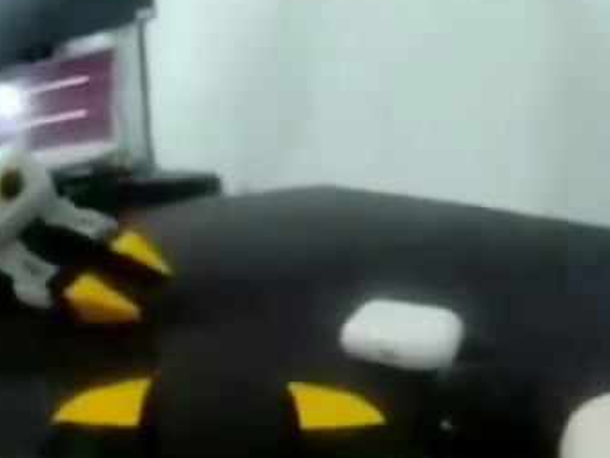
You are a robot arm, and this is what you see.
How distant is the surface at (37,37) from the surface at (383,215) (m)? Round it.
about 0.81 m
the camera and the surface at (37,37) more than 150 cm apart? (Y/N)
N
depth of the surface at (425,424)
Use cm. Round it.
about 13 cm
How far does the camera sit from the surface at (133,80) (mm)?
about 2278 mm
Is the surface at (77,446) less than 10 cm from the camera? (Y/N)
Y
